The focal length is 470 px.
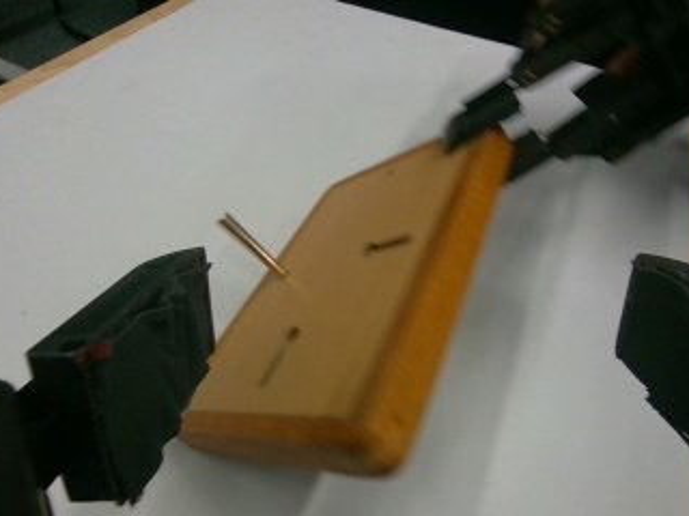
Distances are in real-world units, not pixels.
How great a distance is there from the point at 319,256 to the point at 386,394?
103mm

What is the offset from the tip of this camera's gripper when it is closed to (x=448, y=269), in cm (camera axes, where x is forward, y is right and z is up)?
(5.4, 2.1, 0.3)

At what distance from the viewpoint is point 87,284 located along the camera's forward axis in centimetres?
26.2

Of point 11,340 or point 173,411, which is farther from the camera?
point 11,340

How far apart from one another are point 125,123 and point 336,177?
0.167 meters

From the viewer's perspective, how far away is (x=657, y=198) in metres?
0.325

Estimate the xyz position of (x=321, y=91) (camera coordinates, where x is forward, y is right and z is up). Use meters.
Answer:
(0.398, -0.018, 0.142)

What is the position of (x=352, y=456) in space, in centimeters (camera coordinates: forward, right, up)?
(13.4, 0.2, -5.7)

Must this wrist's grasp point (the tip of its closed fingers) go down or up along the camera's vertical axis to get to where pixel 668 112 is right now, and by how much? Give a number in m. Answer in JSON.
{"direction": "up", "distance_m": 0.074}

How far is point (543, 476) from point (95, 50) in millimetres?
482

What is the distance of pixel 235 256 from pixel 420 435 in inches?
5.67

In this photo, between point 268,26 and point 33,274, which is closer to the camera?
point 33,274

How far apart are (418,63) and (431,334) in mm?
355

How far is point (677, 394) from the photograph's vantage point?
7.6cm

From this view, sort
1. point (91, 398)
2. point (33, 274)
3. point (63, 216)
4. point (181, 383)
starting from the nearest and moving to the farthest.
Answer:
point (91, 398) < point (181, 383) < point (33, 274) < point (63, 216)

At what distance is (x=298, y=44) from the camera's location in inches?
17.73

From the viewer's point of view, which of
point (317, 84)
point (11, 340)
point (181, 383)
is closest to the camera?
point (181, 383)

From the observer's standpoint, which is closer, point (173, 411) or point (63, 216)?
point (173, 411)

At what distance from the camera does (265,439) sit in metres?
0.157

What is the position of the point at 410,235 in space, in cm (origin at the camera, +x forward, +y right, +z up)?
(19.0, 2.7, 0.9)

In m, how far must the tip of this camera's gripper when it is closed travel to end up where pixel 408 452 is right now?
0.054

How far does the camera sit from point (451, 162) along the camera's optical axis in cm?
21.4

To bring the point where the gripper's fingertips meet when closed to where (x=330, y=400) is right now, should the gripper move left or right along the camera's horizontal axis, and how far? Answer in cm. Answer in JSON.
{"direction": "left", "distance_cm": 2.1}

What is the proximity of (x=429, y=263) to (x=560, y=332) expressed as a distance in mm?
128

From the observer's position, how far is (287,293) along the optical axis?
0.221m

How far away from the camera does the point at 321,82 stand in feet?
1.334

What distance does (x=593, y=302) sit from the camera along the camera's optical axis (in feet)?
0.869
